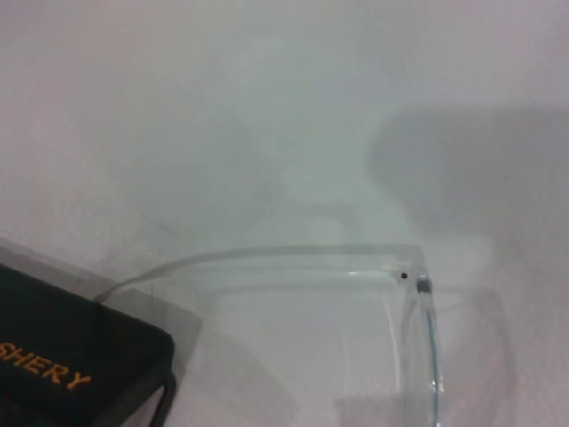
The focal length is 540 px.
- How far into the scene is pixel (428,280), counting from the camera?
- 213 mm
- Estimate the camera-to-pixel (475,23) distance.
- 246 mm
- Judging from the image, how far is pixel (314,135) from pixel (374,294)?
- 74 mm
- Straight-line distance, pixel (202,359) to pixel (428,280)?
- 94 mm
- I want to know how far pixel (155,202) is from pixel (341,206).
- 81 mm
